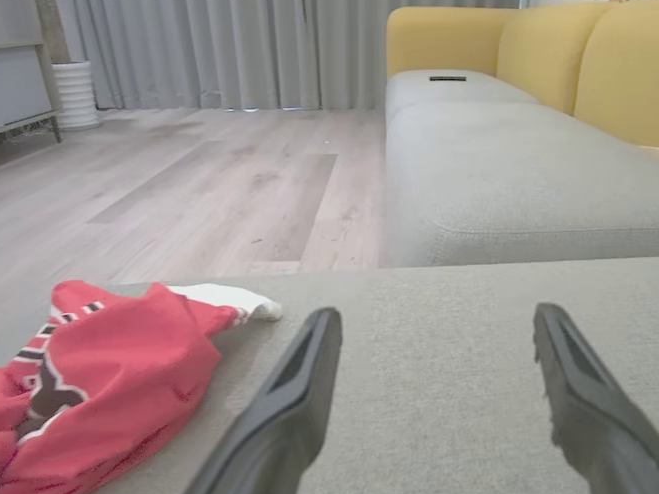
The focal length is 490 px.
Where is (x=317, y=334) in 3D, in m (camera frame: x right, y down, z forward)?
(-0.002, 0.017, 0.095)

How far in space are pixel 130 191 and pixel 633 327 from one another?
2.03 metres

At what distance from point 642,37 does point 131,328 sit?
4.437 ft

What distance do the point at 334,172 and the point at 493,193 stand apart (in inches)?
59.57

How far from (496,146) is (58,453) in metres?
0.88

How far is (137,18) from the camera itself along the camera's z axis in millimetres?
3778

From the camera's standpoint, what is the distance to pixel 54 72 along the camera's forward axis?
9.644 ft

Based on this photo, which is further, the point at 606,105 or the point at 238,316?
the point at 606,105

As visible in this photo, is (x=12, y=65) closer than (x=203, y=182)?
No

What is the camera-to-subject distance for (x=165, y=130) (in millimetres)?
3186

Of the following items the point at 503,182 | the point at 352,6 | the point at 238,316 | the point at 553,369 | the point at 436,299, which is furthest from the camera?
the point at 352,6

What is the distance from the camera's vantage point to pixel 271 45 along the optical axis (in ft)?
12.29

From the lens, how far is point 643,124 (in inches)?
43.05

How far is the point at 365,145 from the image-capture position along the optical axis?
2.66 metres

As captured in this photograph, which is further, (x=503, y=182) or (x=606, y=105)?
(x=606, y=105)

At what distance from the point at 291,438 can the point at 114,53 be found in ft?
14.19

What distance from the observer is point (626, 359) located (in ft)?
0.95

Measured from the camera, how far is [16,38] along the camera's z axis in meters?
3.21

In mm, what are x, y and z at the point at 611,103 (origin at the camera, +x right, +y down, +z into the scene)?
(789, -414, 1273)

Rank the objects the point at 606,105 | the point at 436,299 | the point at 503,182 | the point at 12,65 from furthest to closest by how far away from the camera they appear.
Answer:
the point at 12,65, the point at 606,105, the point at 503,182, the point at 436,299

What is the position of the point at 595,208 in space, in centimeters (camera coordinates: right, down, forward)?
(38.4, -5.9, 65.5)

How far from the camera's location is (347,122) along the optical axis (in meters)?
3.34

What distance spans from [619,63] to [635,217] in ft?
2.76
